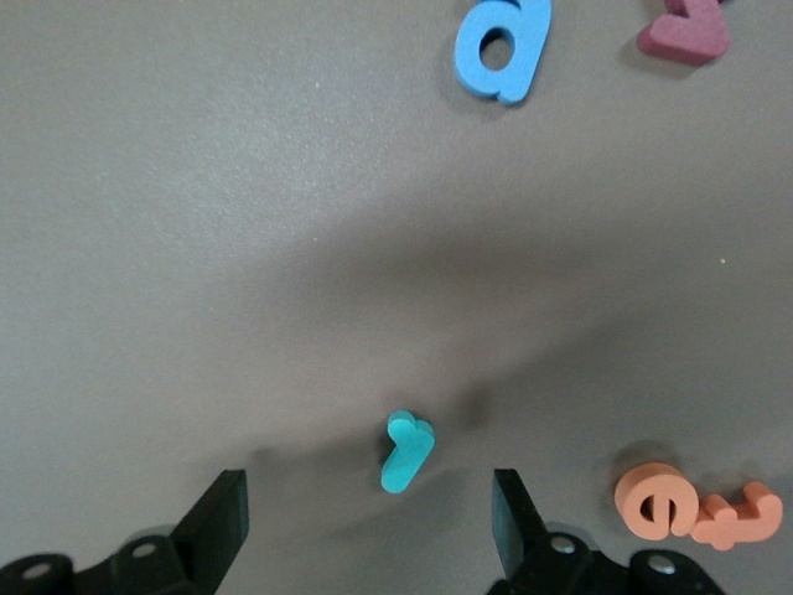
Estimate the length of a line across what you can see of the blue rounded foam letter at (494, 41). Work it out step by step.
Real size ≈ 2.3 cm
Edge pixels: (458, 31), (539, 55)
Size in the image = sqrt((539 - 458)^2 + (55 - 31)^2) = 84 px
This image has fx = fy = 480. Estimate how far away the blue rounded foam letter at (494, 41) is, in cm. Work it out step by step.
Depth = focal length * real size / size in the image = 480 * 2.3 / 84 = 13.1 cm
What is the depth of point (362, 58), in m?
0.141
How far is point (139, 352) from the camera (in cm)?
16.0
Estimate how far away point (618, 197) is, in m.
0.149
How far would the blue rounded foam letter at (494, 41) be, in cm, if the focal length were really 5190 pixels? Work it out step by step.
Depth = focal length * real size / size in the image = 5190 * 2.3 / 84 = 142.1 cm
